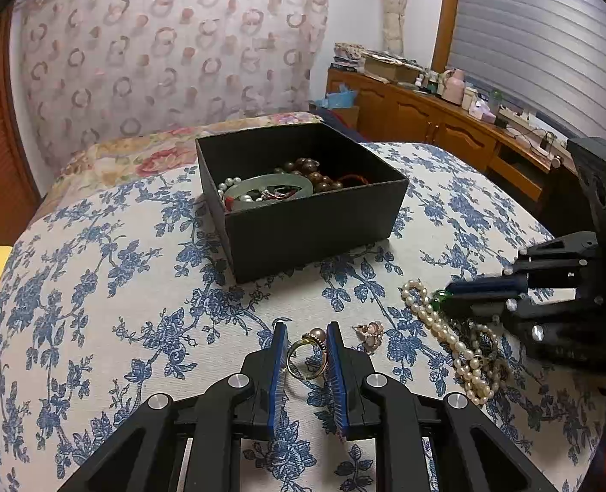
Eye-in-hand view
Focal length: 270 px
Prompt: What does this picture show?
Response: It shows robotic grippers handling jewelry on a cloth-covered table beside an open box in a furnished room.

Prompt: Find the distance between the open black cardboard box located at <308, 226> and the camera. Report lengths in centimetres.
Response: roughly 15.8 centimetres

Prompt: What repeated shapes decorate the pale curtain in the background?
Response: Rings and rounded spots

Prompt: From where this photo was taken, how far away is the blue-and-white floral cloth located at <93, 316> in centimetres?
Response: roughly 13.4 centimetres

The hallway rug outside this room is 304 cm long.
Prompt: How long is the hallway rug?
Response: The hallway rug is 304 cm long.

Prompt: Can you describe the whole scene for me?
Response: A dark open box holding beads and bangles sits on a table covered with a patterned cloth, with more jewelry lying in front of it. A gripper holds a ring between its jaws, while another dark mechanical gripper reaches in from the right near a beaded strand. Behind the table are a patterned curtain, wooden cabinets and a window with blinds.

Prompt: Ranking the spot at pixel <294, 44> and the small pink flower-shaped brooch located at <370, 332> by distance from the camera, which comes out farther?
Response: the spot at pixel <294, 44>

